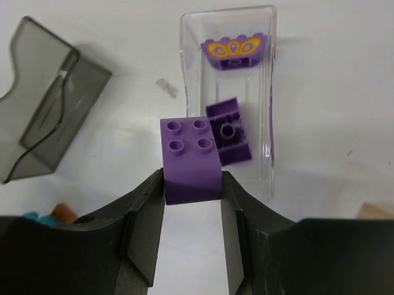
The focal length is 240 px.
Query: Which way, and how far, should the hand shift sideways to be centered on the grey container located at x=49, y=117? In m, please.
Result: Approximately 0.194m left.
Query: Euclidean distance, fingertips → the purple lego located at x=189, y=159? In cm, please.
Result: About 1.6cm from the purple lego located at x=189, y=159.
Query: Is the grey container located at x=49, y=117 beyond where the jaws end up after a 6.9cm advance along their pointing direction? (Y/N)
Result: Y
